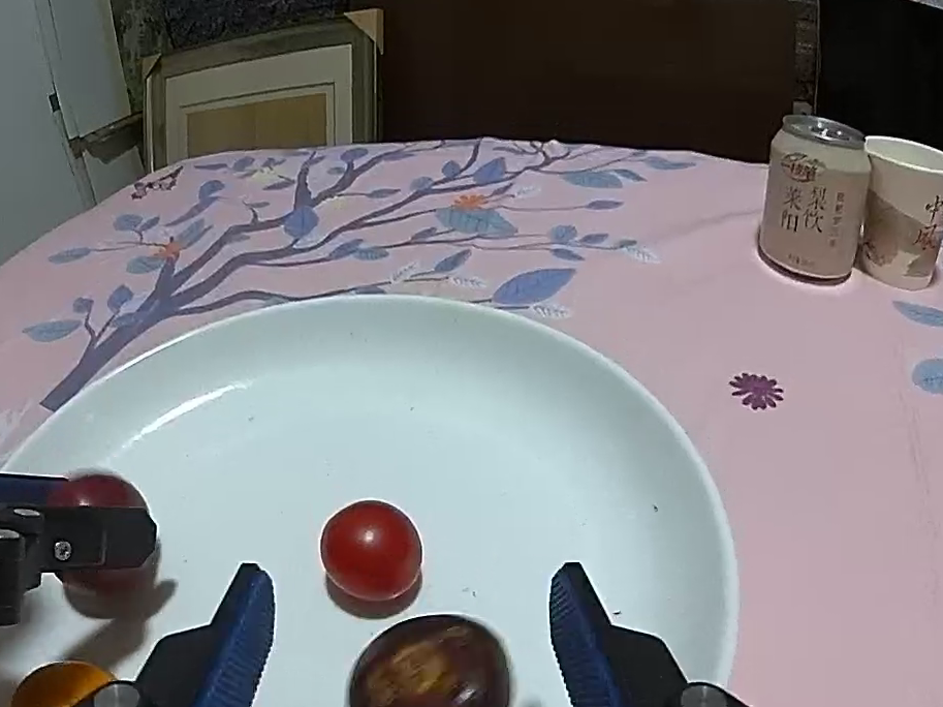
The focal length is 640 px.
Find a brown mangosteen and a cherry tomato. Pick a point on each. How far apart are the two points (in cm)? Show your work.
Brown mangosteen: at (428, 687), depth ≈ 13.7 cm
Cherry tomato: at (371, 549), depth ≈ 18.0 cm
Offset across the image ≈ 2.9 cm
Depth offset = 18.0 - 13.7 = 4.3 cm
Straight-line distance = √(offset across the image² + depth offset²) = √(2.9² + 4.3²) = 5.2 cm
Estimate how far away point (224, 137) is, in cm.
133.1
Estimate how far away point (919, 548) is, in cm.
17.6
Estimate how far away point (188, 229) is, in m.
0.469
